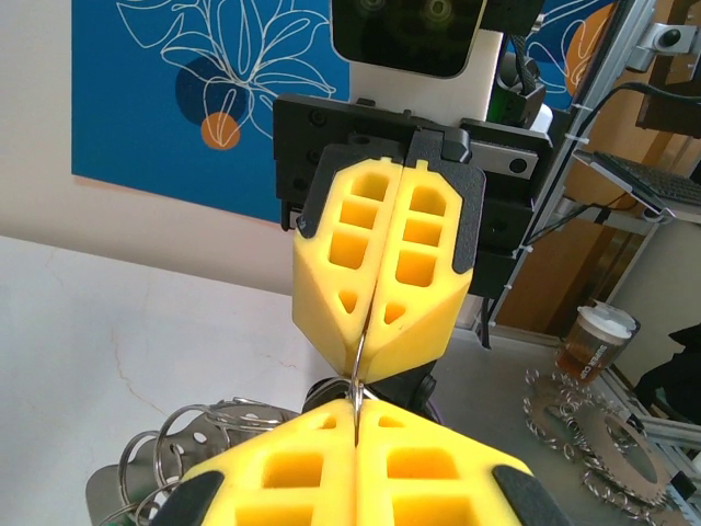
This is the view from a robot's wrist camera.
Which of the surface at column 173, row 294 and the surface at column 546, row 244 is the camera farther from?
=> The surface at column 546, row 244
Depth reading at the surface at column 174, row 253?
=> Around 0.788 meters
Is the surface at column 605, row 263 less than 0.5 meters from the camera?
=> No
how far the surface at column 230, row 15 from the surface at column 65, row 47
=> Around 0.254 meters
